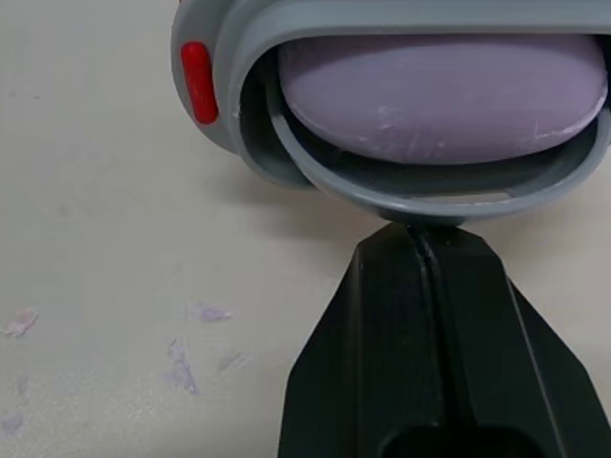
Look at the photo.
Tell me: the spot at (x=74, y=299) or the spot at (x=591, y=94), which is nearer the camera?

spot at (x=591, y=94)

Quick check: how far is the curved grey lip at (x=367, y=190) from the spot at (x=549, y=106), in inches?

1.1

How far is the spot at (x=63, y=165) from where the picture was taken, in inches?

4.9

